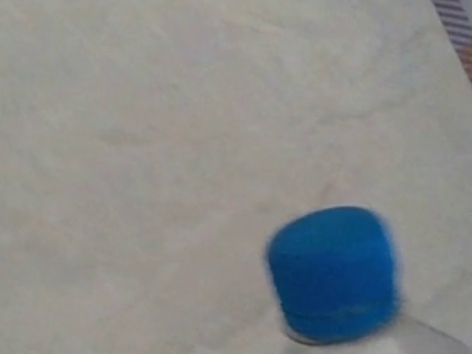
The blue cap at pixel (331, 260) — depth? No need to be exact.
It's about 151 millimeters away.

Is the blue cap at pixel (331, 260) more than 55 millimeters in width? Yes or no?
no

